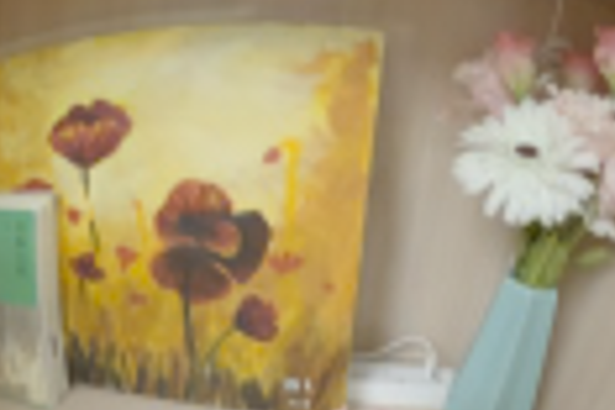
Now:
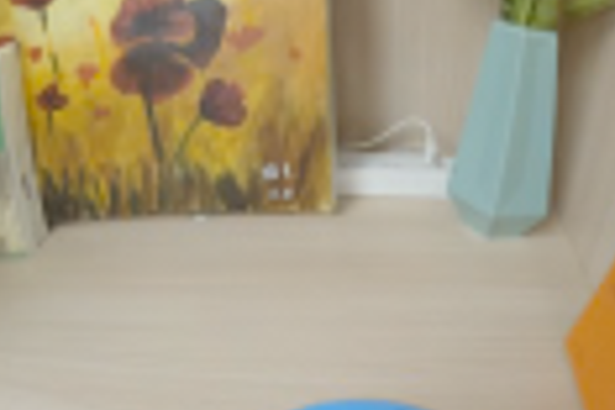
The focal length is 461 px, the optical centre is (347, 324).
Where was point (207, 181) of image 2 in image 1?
[233, 383]
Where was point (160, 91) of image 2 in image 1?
[198, 294]
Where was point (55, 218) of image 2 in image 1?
[77, 378]
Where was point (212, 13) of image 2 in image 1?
[257, 231]
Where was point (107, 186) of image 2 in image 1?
[135, 366]
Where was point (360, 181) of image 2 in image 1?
[366, 391]
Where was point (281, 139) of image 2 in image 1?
[306, 359]
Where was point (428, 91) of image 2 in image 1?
[432, 310]
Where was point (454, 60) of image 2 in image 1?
[459, 284]
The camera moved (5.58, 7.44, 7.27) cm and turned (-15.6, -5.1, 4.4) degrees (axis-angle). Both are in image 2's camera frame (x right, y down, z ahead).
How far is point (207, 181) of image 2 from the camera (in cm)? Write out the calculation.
In image 1: (233, 383)
Lens distortion: too large to triangulate
Estimated depth ≈ 41.0 cm
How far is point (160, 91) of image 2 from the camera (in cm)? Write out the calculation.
In image 1: (198, 294)
Lens distortion: too large to triangulate
Estimated depth ≈ 35.7 cm
